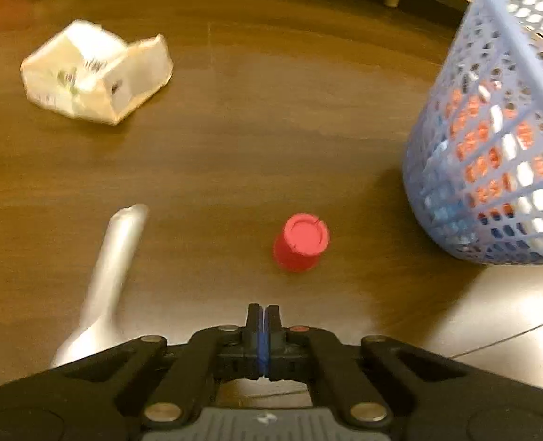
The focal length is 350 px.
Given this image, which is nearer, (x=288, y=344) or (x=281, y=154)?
(x=288, y=344)

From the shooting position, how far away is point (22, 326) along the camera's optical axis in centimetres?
17.9

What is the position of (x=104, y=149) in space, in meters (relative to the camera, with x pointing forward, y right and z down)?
(0.265, -0.139, -0.060)

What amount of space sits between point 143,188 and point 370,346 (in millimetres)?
214

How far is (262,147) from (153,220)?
0.379ft

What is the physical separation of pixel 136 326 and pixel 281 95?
261mm

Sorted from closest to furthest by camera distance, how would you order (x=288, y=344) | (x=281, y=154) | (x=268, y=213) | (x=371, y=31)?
1. (x=288, y=344)
2. (x=268, y=213)
3. (x=281, y=154)
4. (x=371, y=31)

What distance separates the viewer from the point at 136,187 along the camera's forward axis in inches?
9.93

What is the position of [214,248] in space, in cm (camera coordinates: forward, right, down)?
(24.0, -3.9, 1.9)

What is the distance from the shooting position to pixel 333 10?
0.511 m

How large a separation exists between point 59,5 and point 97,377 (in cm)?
56.0

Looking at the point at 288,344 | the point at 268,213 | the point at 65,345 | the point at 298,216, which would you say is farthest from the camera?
the point at 268,213

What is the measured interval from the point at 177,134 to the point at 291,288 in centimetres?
16.1

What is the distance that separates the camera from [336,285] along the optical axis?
0.246m

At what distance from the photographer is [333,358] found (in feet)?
0.274

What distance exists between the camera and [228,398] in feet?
0.627

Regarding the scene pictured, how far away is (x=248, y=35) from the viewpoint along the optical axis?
0.402m

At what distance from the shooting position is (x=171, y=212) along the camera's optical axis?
0.815 ft

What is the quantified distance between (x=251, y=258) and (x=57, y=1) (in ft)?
1.696

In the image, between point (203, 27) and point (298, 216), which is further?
point (203, 27)

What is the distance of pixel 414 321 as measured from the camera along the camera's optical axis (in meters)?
0.242

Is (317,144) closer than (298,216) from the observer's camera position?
No

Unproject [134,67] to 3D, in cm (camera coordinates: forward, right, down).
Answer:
(26.2, -11.5, -13.1)
